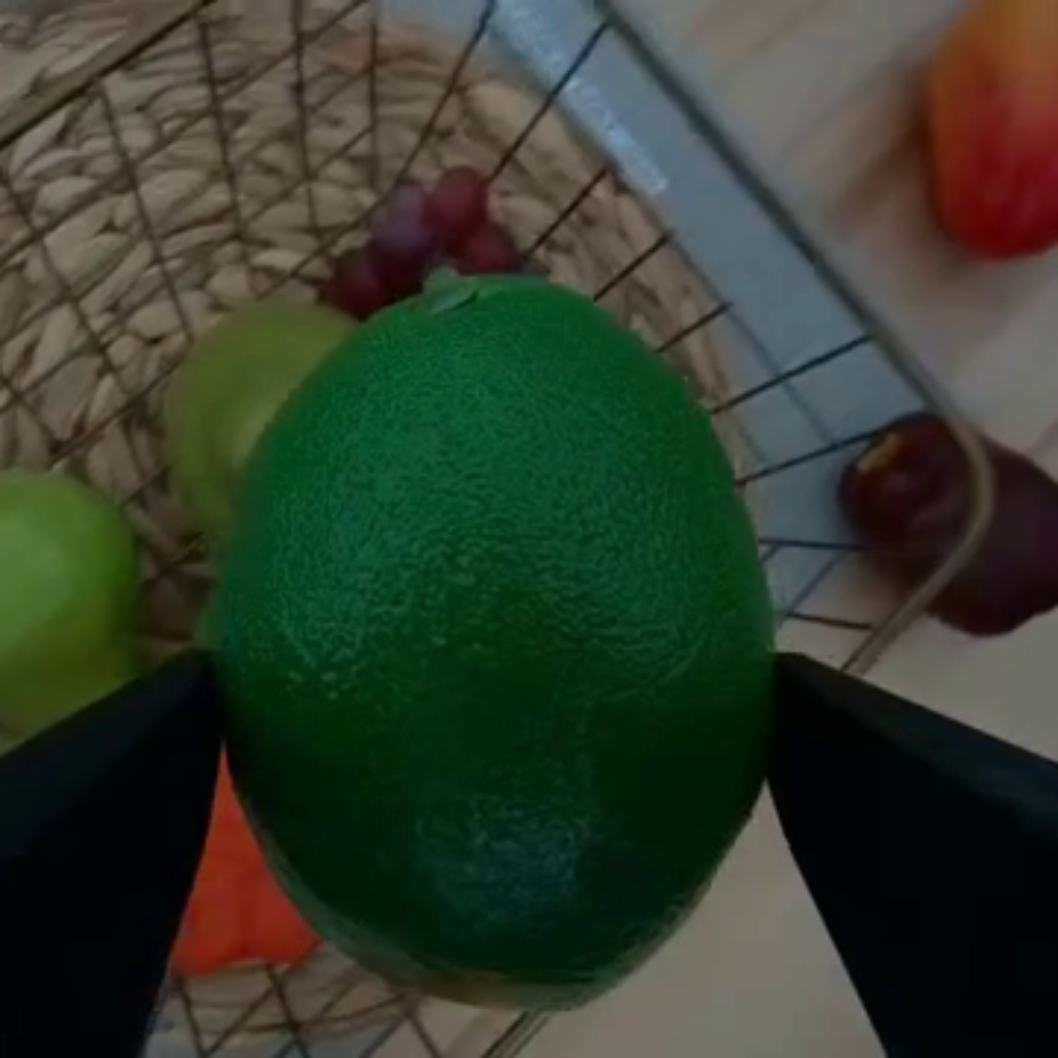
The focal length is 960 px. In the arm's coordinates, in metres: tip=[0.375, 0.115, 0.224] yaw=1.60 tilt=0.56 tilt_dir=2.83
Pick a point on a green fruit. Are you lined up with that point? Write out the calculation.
Green fruit: pixel (495, 606)
Spot straight below the gripper: (499, 703)
Offset right in the picture ≈ -0.007 m
Offset up in the picture ≈ 0.009 m
Picture right, in the arm's axes = (cos(yaw), sin(yaw)) = (cos(1.60), sin(1.60)) = (-0.029, 1.000)
Picture up, in the arm's axes = (-sin(yaw), cos(yaw)) = (-1.000, -0.029)
Move = offset right * picture right + offset up * picture up = -0.007 * (-0.029, 1.000) + 0.009 * (-1.000, -0.029) = (-0.009, -0.007) m
New position = tip + move = (0.375, 0.115) + (-0.009, -0.007) = (0.366, 0.108) m
Length of the move = sqrt((-0.009)^2 + (-0.007)^2) = 0.011 m
Lined up (within 0.02 m)? 0.011 < 0.02, so yes
